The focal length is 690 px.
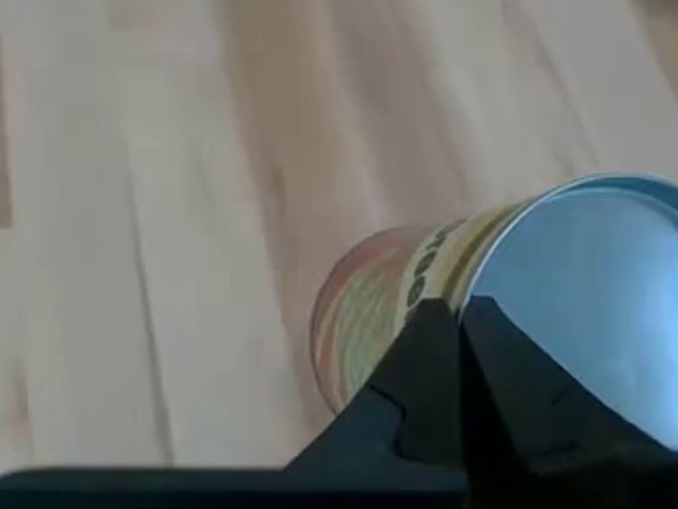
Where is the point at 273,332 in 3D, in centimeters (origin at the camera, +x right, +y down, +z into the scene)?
(-2.3, 2.7, 24.3)

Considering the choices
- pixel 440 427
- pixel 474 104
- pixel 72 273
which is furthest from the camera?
pixel 474 104

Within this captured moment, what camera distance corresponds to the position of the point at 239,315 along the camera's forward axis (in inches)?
9.66

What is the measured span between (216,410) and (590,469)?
0.638 ft

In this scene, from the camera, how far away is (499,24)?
0.948ft

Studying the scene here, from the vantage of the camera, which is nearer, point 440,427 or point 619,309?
point 440,427

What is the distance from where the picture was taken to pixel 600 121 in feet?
0.890

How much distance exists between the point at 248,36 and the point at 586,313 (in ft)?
0.686

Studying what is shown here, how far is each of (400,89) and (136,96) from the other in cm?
10.7

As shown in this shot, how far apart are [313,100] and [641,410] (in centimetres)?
18.7

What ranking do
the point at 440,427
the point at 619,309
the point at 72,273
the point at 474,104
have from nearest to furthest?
1. the point at 440,427
2. the point at 619,309
3. the point at 72,273
4. the point at 474,104

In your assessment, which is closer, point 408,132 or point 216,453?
point 216,453

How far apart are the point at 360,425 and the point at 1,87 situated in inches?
10.56

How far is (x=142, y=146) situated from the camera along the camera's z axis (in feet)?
0.884

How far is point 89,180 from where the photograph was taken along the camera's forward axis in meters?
0.265

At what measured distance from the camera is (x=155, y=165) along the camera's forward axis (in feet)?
0.875

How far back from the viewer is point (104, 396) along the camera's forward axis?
23.7cm

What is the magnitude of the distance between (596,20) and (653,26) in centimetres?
2.5

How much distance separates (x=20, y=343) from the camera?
0.243 meters

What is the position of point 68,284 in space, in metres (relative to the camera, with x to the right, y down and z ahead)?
(-0.096, 0.010, 0.250)

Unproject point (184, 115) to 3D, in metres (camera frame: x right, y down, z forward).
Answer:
(-0.061, -0.056, 0.274)

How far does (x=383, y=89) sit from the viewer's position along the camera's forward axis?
0.278 meters

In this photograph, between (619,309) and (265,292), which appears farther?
(265,292)
